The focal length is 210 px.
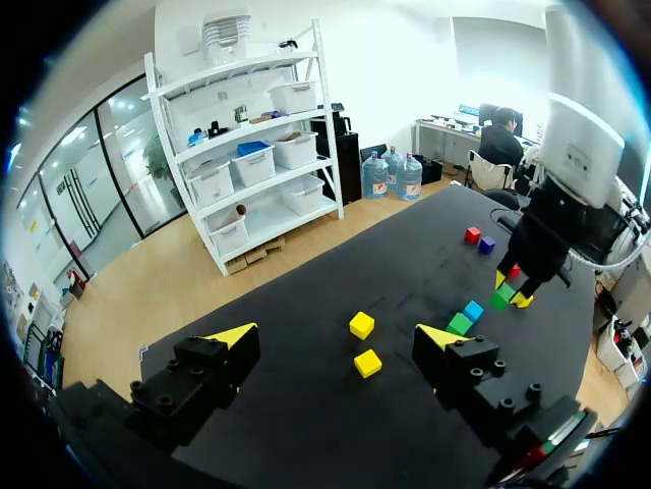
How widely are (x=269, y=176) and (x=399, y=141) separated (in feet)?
5.782

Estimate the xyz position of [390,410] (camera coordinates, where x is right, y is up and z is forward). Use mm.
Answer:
(79, -231, 237)

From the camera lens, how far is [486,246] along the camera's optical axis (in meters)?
0.431

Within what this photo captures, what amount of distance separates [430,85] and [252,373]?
3.209m

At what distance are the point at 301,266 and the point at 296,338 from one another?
0.178 metres

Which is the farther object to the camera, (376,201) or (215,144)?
(376,201)

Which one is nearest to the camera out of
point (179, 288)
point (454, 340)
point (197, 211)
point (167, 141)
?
point (454, 340)

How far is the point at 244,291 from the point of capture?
1.364 m

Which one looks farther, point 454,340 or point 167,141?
point 167,141

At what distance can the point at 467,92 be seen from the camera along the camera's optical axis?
5.805 feet

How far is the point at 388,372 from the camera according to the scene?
0.935ft

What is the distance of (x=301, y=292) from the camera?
423 millimetres

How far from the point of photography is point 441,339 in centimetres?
8.4

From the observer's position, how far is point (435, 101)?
7.058 feet

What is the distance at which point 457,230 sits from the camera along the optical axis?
52.1 cm

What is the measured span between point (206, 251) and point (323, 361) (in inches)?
73.25

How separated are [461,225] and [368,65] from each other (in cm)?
214.3

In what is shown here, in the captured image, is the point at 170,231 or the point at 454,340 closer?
the point at 454,340

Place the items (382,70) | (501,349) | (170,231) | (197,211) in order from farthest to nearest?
(170,231) → (382,70) → (197,211) → (501,349)

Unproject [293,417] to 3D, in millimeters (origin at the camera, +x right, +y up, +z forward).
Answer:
(-62, -248, 240)

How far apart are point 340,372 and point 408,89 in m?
2.807

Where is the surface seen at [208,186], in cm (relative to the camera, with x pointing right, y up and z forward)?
(-79.9, 39.0, 113.6)

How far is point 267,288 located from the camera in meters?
0.438
